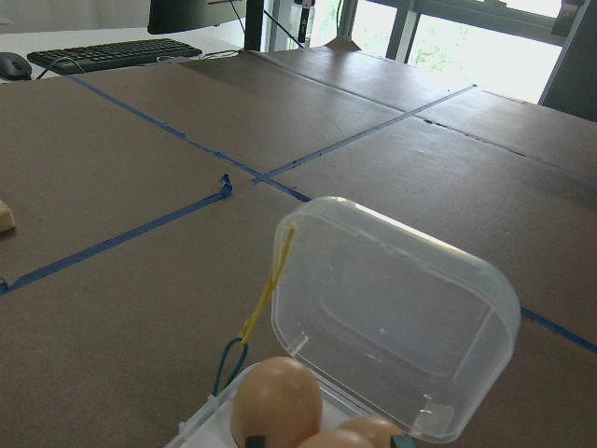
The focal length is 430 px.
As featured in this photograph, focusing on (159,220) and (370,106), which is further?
(370,106)

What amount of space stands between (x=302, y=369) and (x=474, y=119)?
0.750m

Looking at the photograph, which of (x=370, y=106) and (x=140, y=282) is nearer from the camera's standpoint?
(x=140, y=282)

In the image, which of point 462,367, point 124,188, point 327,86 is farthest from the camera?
point 327,86

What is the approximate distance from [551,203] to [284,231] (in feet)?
1.625

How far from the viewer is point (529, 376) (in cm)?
30.3

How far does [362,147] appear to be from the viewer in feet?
2.009

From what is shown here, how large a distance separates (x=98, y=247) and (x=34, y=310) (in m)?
0.075

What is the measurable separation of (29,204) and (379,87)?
72.5 centimetres

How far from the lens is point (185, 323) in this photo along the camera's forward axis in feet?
0.967

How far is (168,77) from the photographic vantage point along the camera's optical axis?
29.22 inches

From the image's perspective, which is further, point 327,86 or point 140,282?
point 327,86

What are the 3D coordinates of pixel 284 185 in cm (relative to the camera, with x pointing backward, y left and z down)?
(-48.3, 1.6, -4.6)

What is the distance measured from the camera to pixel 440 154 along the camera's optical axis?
63.9cm

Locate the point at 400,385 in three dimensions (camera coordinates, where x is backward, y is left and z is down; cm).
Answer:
(-24.4, -5.7, 9.0)

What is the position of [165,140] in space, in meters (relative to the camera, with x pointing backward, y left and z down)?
(-0.534, 0.164, -0.106)

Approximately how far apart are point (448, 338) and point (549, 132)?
0.784 metres

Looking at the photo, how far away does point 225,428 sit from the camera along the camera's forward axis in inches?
7.69

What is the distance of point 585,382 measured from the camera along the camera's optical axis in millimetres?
306

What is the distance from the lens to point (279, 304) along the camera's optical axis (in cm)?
21.9

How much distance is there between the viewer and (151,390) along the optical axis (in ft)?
0.817

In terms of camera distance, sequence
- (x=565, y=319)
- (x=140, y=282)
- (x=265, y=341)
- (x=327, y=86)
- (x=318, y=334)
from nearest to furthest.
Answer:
(x=318, y=334), (x=265, y=341), (x=140, y=282), (x=565, y=319), (x=327, y=86)

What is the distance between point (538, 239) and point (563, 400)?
0.735ft
